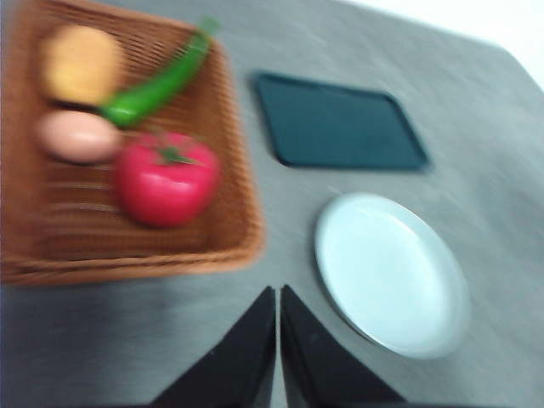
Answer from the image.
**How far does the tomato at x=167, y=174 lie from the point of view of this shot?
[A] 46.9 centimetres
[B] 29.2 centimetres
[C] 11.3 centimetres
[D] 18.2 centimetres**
B

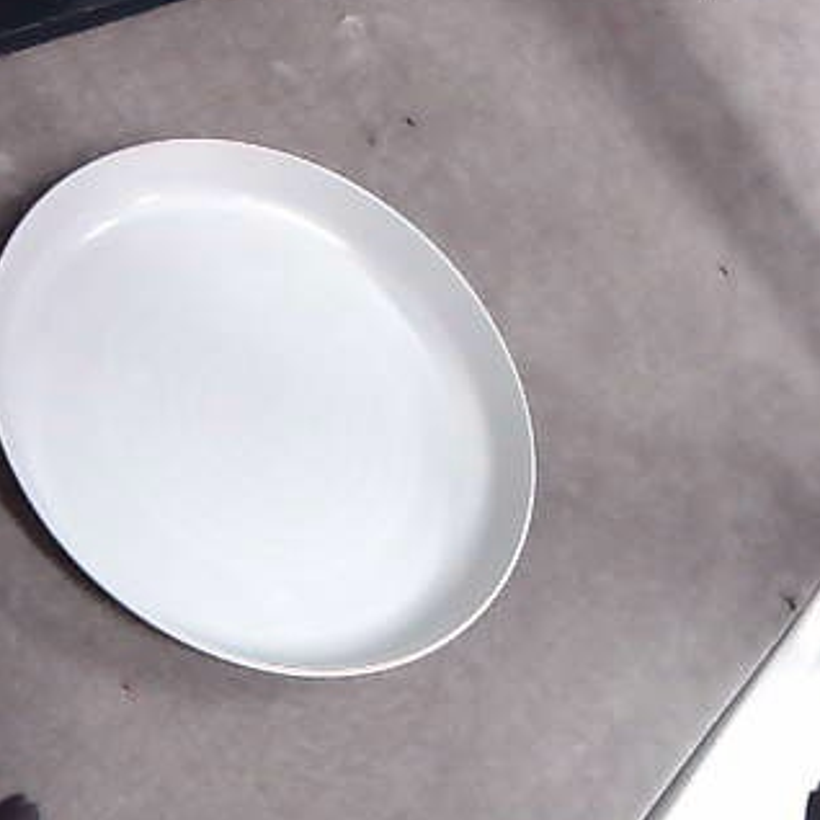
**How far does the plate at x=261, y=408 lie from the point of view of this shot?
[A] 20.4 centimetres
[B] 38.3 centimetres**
B

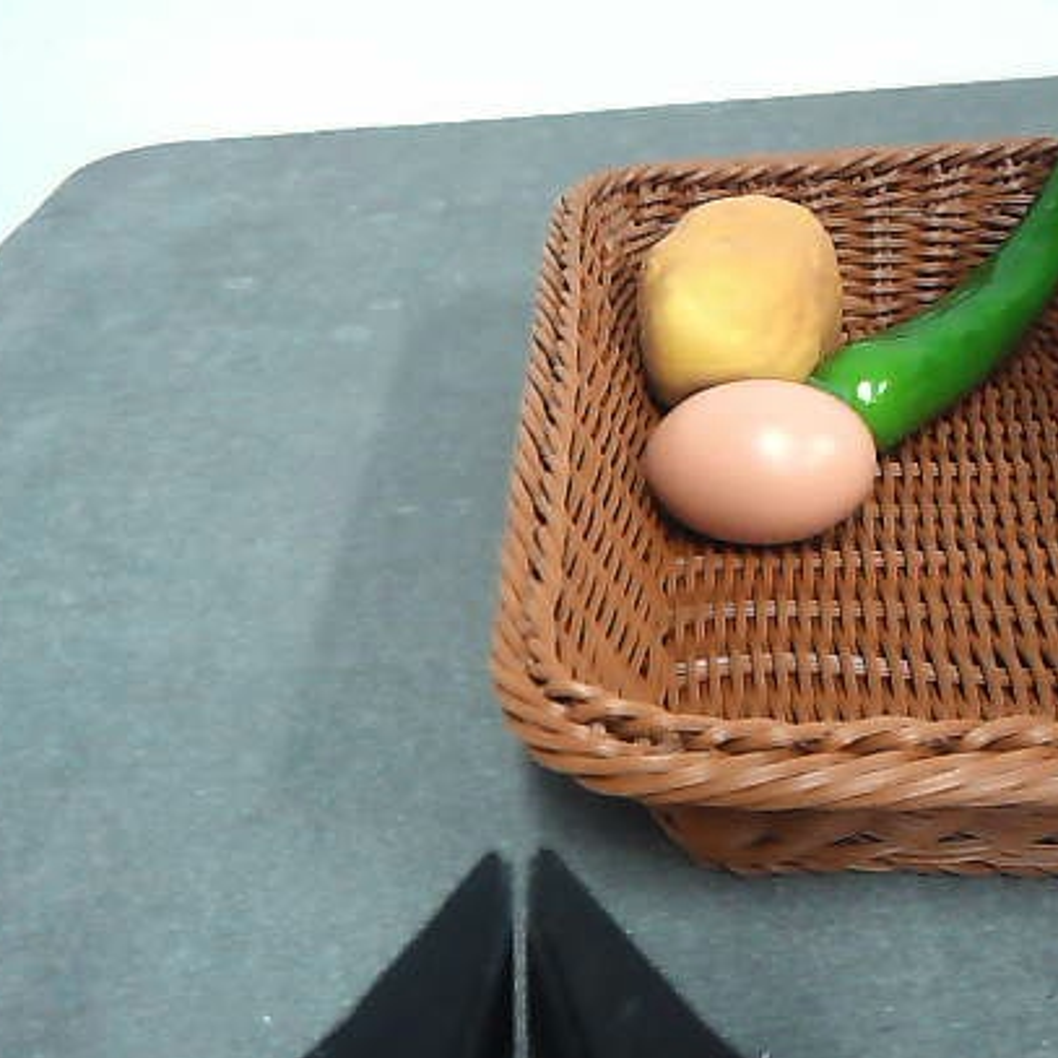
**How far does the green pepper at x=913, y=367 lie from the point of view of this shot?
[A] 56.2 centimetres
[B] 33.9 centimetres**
B

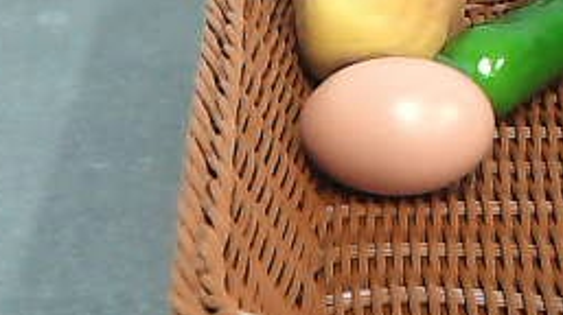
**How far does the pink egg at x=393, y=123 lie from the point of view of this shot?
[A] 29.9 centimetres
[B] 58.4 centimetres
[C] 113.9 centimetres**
A

